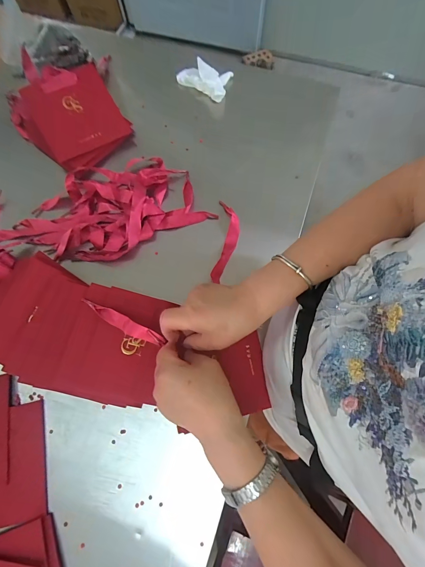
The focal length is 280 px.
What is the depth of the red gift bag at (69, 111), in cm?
49.7
